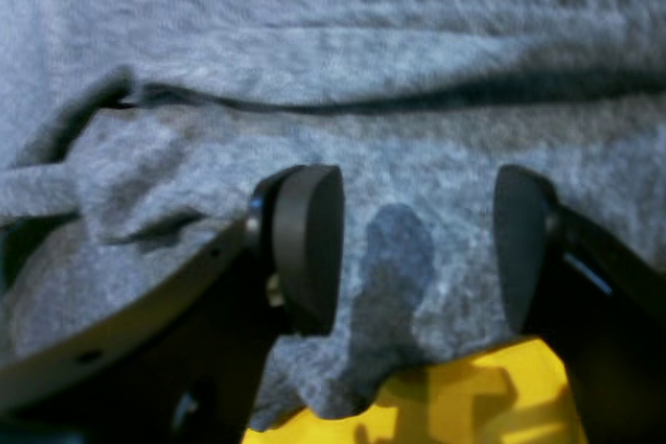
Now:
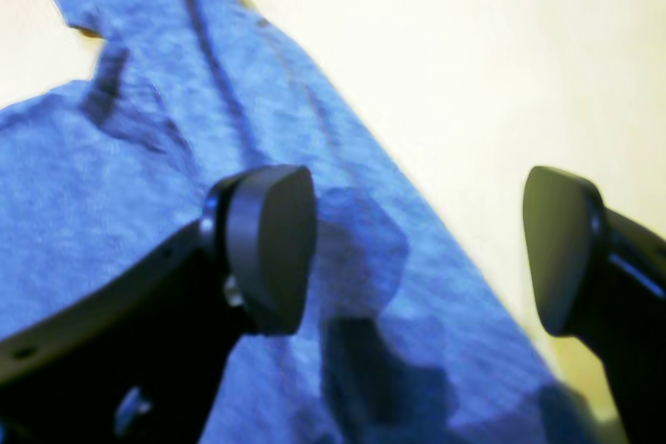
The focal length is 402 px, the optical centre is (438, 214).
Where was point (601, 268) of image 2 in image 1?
on the gripper
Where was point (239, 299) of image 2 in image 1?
on the gripper
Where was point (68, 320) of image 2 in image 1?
on the gripper
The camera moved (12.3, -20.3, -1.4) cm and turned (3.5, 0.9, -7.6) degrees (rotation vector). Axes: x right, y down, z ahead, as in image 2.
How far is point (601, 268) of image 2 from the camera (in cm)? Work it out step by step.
In image 1: it moves with the camera, so can't triangulate
Depth by eye ~ 7.7 cm
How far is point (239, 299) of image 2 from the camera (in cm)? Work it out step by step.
In image 1: it moves with the camera, so can't triangulate
Depth by eye ~ 8.1 cm
